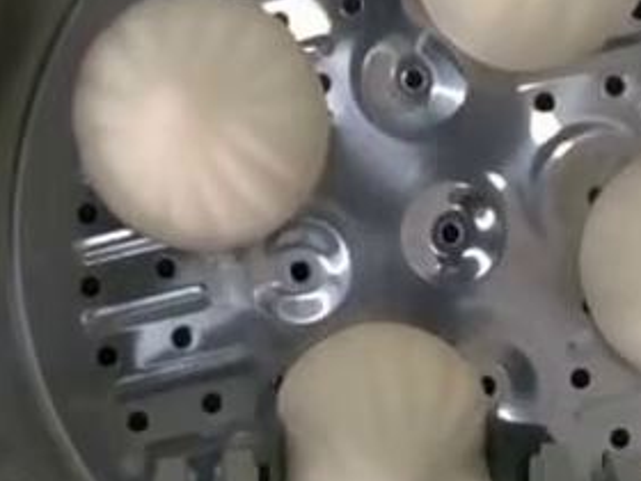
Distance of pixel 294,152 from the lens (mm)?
~216 millimeters.
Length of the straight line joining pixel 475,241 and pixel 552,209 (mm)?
~27 millimeters.
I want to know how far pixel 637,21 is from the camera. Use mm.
~243 millimeters.
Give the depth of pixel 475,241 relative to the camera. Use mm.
~242 millimeters.
